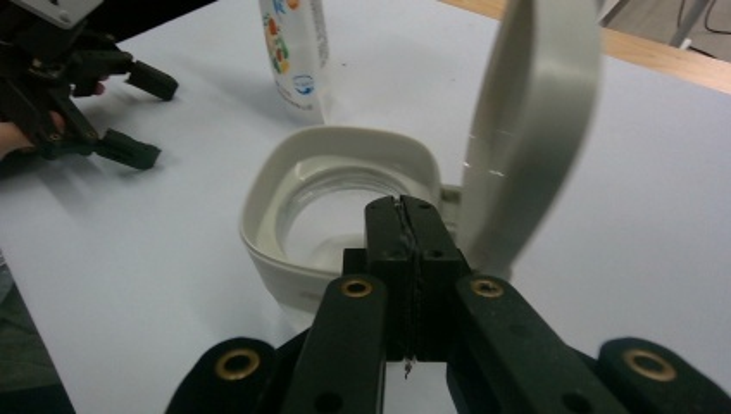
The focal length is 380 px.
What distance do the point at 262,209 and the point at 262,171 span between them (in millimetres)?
16

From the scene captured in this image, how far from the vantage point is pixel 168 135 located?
1.101 ft

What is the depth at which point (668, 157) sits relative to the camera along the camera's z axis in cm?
28.6

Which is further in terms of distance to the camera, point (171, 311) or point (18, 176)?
point (18, 176)

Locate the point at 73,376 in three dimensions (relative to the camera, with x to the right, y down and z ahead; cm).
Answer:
(-16.4, 9.6, 21.0)

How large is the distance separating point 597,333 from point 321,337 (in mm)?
208

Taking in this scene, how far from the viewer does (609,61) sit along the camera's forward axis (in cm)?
37.0

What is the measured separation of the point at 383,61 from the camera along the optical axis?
388 millimetres

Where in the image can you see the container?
(285,259)

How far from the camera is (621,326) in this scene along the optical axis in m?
0.209

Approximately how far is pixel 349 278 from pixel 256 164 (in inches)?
9.84

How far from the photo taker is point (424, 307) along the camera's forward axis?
79mm

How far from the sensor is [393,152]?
0.553 ft

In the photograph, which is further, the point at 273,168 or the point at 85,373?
the point at 85,373

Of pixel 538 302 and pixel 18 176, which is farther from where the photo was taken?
pixel 18 176

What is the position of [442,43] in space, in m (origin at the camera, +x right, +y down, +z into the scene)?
(0.084, -0.176, 0.404)

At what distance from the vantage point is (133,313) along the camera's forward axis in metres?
0.231

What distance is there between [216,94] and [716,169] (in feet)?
1.402
